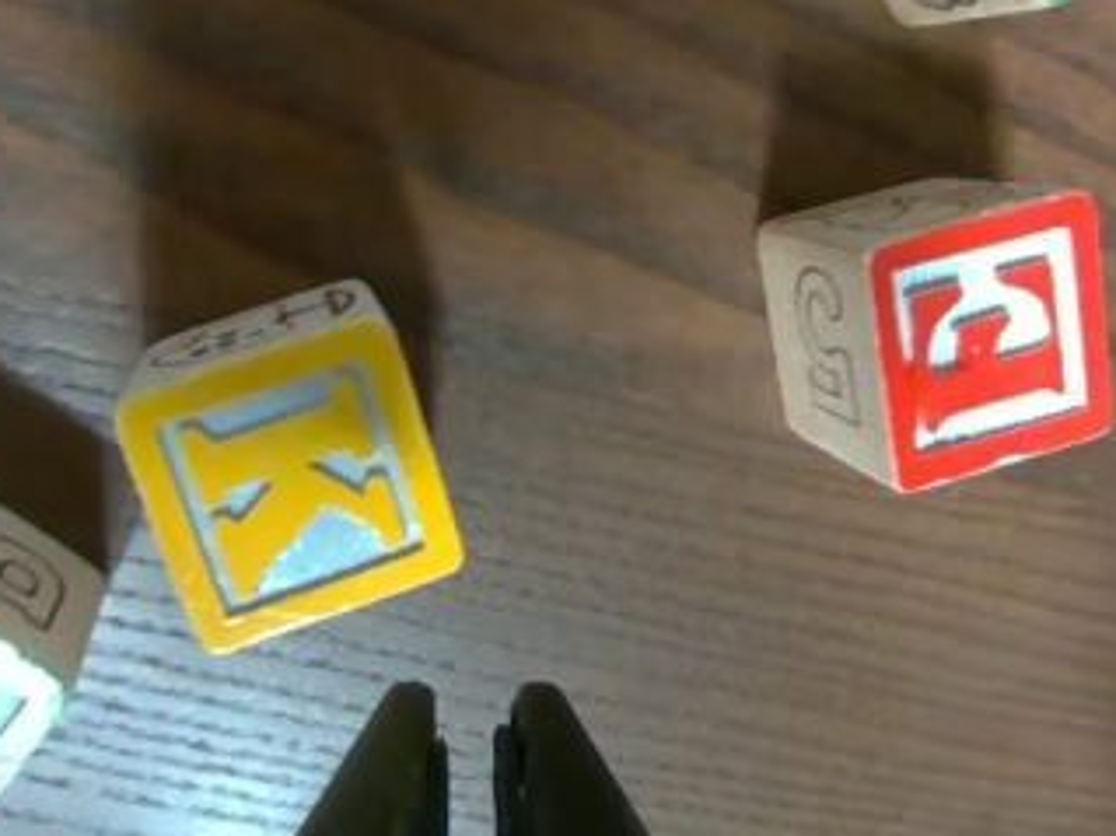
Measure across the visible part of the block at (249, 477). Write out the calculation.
Actual size ≈ 3.0 cm
Endpoints: (147, 512), (423, 420)
Apparent size = √((423 - 147)² + (512 - 420)²) = 291 px
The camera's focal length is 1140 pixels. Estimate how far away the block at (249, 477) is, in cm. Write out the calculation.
Distance from the camera = focal length × actual size / apparent size = 1140 × 3.0 / 291 = 11.8 cm
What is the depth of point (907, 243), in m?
0.127
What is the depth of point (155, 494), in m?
0.118
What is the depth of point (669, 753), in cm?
16.8
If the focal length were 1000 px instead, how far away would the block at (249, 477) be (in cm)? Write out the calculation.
Distance from the camera = focal length × actual size / apparent size = 1000 × 3.0 / 291 = 10.3 cm
